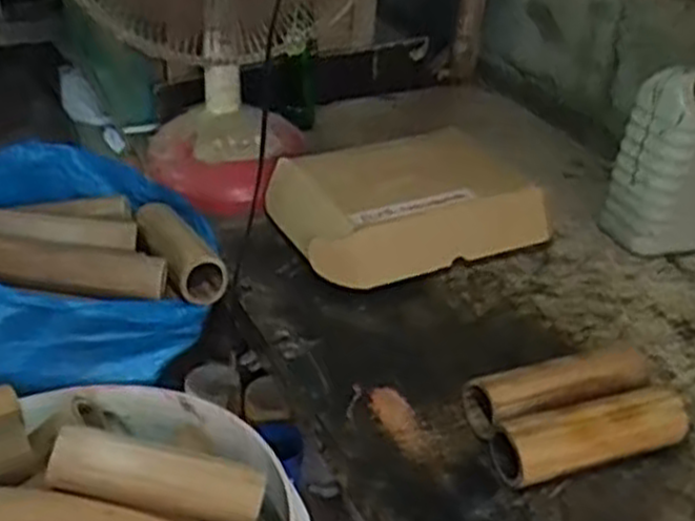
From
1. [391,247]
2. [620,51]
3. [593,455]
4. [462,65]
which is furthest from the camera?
[462,65]

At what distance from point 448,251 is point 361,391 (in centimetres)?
24.1

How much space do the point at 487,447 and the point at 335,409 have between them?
0.148 metres

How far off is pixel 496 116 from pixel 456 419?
806 millimetres

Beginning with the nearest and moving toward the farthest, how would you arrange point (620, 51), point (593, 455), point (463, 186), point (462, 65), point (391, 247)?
point (593, 455) → point (391, 247) → point (463, 186) → point (620, 51) → point (462, 65)

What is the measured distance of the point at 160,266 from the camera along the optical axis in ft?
2.891

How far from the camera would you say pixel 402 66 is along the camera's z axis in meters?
1.477

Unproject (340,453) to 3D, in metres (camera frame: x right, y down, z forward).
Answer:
(-0.007, 0.174, 0.755)

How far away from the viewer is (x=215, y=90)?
1.165 meters

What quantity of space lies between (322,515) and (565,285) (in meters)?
0.615

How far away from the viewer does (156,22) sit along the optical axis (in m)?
1.148

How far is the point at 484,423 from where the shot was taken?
2.580ft

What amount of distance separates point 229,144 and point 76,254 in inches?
11.92

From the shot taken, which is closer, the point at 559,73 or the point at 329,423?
the point at 329,423

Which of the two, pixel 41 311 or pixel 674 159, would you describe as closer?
pixel 41 311

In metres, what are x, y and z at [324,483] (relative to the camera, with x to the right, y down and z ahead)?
(-0.038, 0.368, 1.384)

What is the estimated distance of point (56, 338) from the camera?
84.5 cm

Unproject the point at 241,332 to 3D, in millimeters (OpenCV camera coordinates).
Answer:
(-189, 128, 1498)

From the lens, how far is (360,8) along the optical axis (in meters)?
1.324

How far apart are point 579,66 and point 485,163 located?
1.368ft

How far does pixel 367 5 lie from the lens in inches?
52.82

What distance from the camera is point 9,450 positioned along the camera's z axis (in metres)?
0.760

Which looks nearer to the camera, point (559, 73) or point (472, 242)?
point (472, 242)
